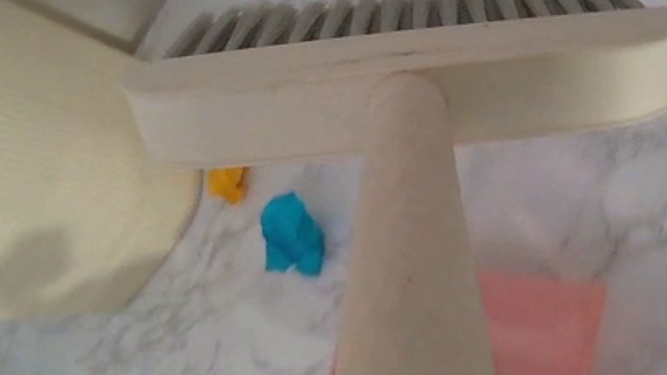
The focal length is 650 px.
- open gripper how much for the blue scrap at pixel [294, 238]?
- ~40mm
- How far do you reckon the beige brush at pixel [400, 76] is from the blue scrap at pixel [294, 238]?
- ~292mm
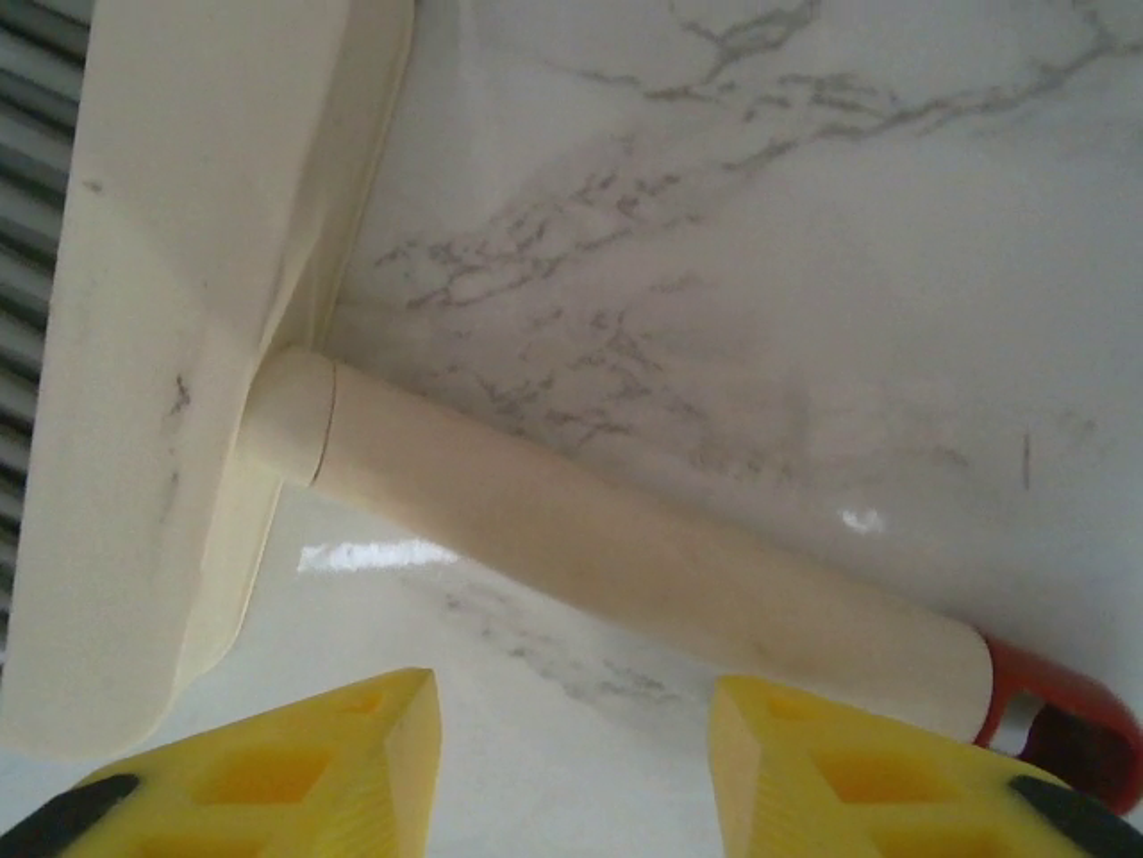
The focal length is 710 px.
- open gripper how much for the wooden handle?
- ~20mm
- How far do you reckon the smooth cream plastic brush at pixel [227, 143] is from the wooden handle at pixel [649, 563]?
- ~79mm
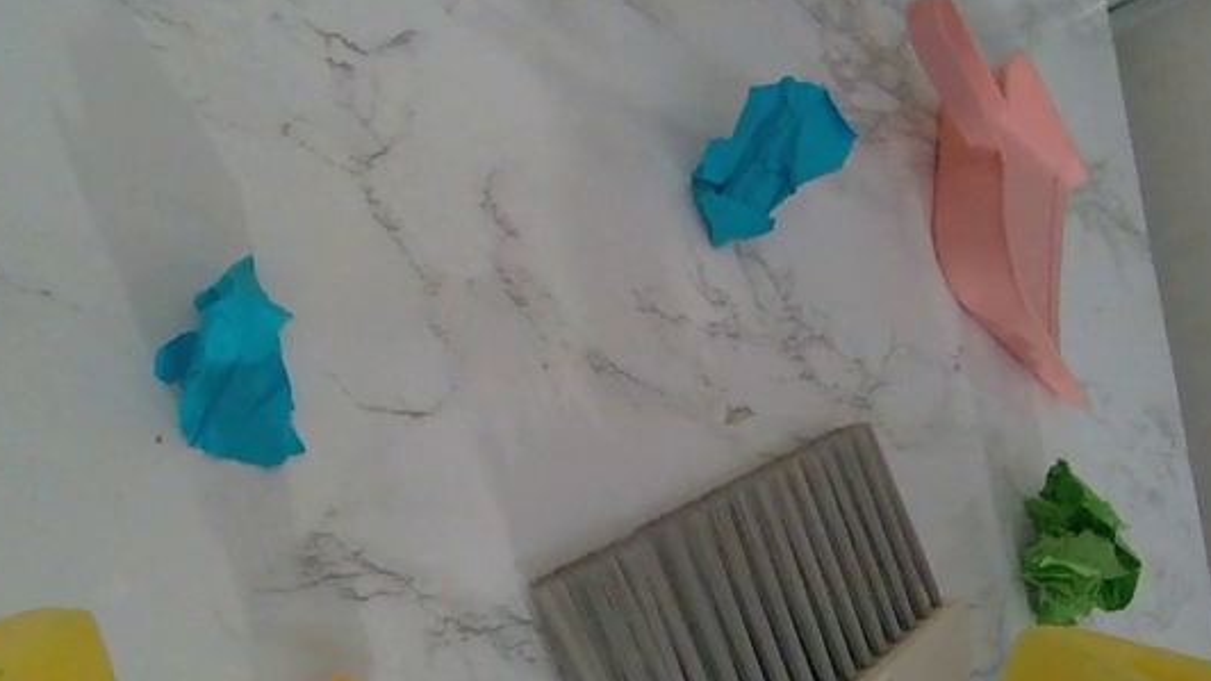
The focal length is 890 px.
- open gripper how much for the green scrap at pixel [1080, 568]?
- ~44mm
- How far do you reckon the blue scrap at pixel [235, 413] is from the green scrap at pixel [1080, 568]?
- ~337mm
